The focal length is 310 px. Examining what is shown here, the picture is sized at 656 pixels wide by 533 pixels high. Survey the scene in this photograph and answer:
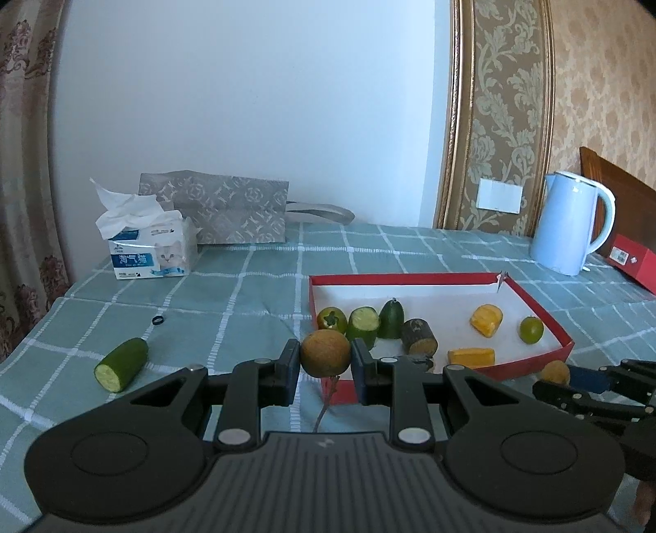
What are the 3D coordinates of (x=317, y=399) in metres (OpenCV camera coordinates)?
(-0.007, 0.114, 0.263)

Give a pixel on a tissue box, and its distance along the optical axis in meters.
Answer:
[150, 250], 0.409 meters

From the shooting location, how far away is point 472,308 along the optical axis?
410 mm

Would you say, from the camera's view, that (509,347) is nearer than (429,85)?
Yes

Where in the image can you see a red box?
(634, 263)

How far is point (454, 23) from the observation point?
0.573 meters

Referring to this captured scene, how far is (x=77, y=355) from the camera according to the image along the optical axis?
258mm

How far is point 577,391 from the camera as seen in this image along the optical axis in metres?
0.156

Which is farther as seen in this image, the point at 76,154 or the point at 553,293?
the point at 76,154

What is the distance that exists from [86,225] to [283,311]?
893 millimetres

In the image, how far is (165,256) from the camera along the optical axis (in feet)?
1.380

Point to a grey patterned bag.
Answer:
(230, 213)

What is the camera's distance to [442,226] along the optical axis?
0.824 m

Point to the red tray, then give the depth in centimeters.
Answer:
[507, 336], 35.3 centimeters

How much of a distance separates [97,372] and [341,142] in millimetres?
782

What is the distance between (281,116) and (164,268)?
0.545 metres

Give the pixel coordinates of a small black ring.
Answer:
(158,320)

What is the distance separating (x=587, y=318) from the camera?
394mm

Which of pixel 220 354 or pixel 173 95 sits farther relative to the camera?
pixel 173 95

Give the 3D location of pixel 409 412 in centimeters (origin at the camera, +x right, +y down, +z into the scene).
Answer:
(2.1, 3.5, 7.0)

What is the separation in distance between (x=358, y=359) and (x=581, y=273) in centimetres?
79.5

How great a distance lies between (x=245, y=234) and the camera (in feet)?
1.823

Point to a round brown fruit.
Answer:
(326,353)
